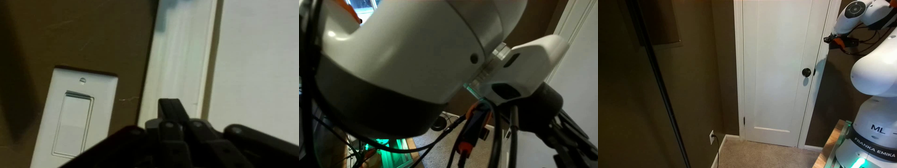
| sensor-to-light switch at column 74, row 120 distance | 25.6 centimeters. |
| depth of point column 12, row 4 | 28.9 centimeters. |
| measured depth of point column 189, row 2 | 27.7 centimeters. |
